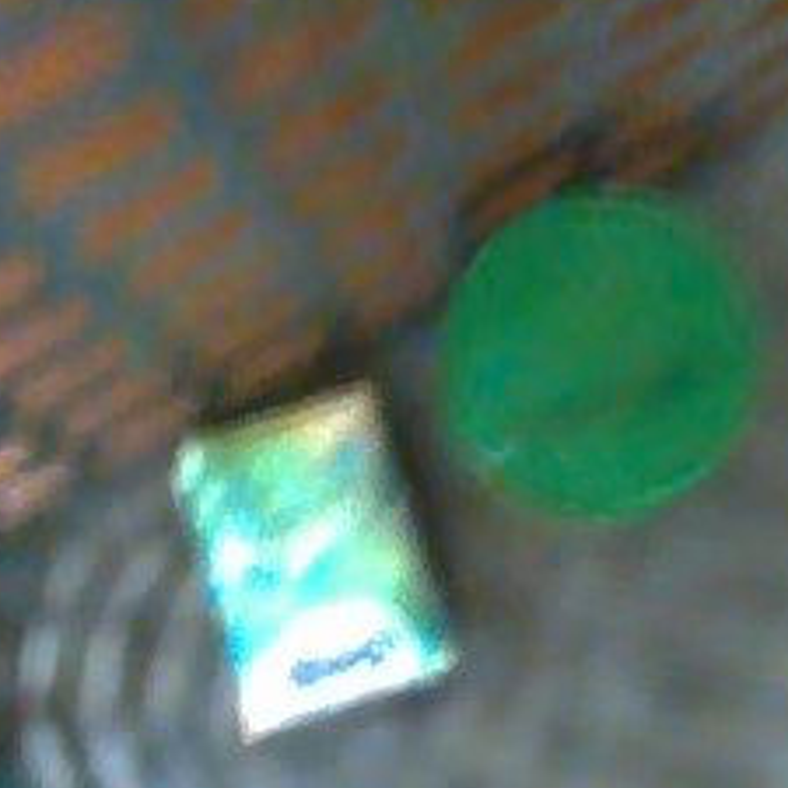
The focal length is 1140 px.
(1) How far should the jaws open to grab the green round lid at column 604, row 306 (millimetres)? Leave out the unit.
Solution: 66
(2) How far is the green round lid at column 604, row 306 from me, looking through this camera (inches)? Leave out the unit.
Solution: 9.5
